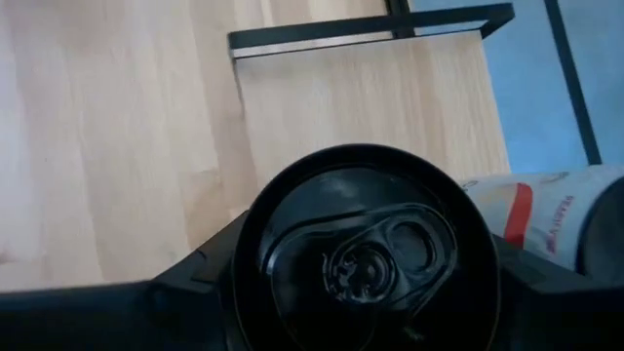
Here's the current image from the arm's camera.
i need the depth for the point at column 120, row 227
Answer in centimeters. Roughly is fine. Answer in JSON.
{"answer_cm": 34}
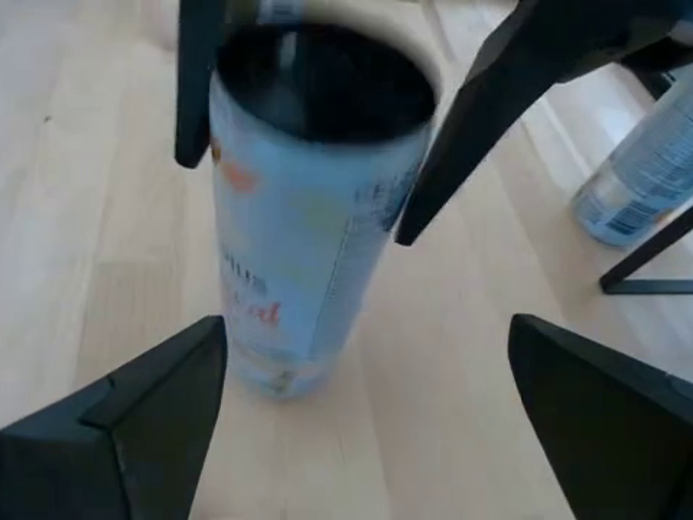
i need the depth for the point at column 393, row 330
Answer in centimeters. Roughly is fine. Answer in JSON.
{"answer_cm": 27}
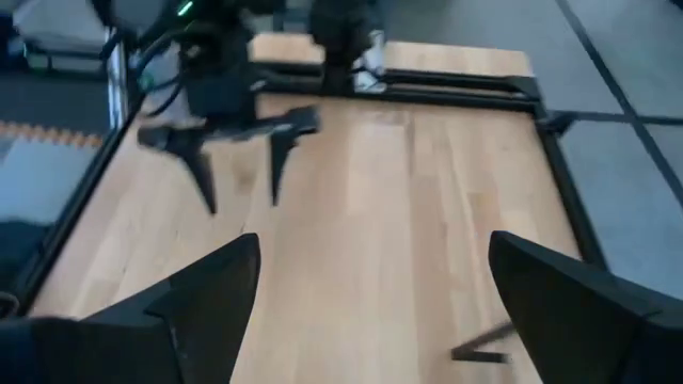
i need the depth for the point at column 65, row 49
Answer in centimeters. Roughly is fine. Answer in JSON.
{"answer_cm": 67}
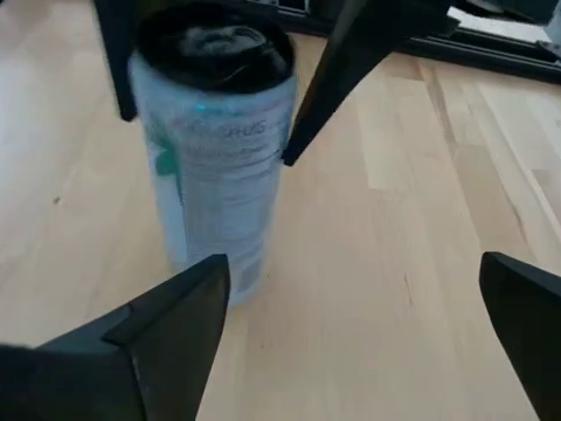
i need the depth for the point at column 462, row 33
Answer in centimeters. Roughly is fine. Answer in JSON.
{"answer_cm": 52}
